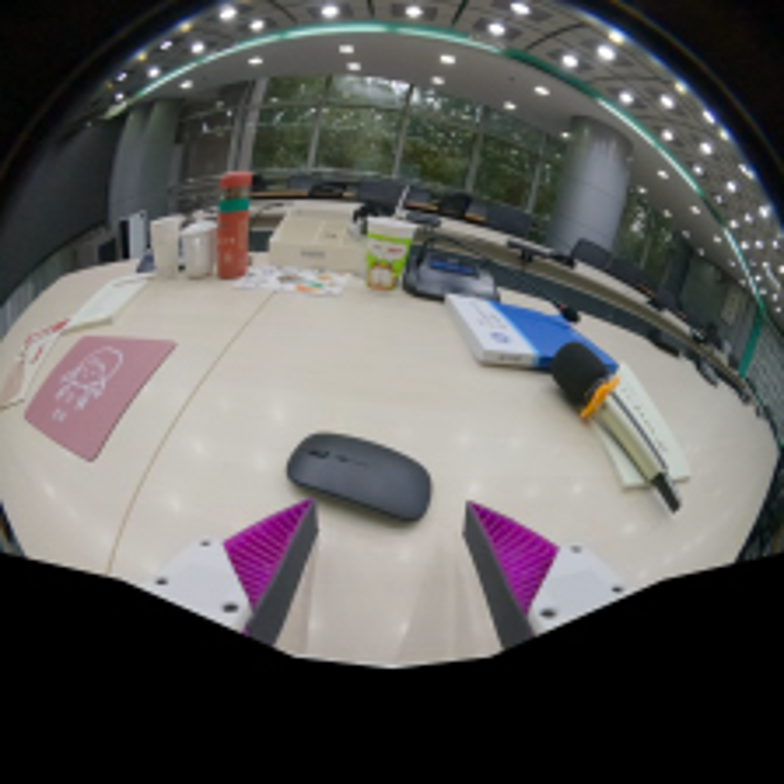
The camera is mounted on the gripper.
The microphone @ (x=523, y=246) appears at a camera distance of 151.4 cm.
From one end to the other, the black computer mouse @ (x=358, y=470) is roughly 10.6 cm.
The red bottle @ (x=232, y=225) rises 20.7 cm from the table.
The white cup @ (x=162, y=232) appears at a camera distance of 43.4 cm.
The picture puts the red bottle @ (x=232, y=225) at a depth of 45.9 cm.
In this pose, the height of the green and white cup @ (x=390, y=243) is 12.9 cm.
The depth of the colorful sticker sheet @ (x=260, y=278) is 53.8 cm.
